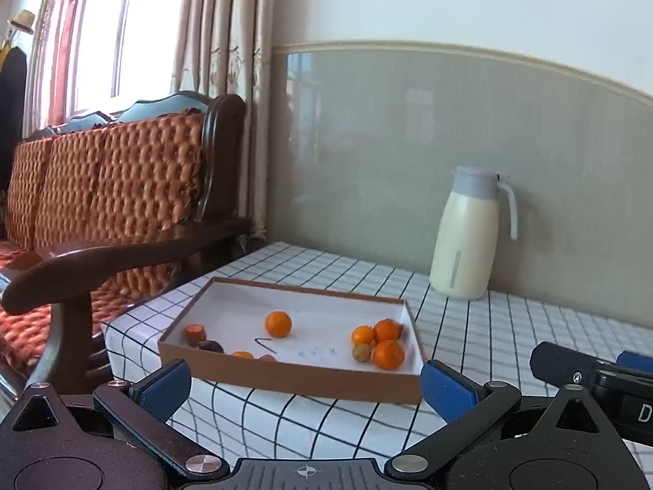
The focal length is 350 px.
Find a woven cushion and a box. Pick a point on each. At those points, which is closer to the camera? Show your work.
Woven cushion: at (31, 155), depth ≈ 125.4 cm
Box: at (222, 306), depth ≈ 58.1 cm
Compare the depths: 58.1 < 125.4
Closer to the camera: box
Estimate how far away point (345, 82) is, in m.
0.786
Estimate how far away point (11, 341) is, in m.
0.546
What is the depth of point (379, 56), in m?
0.726
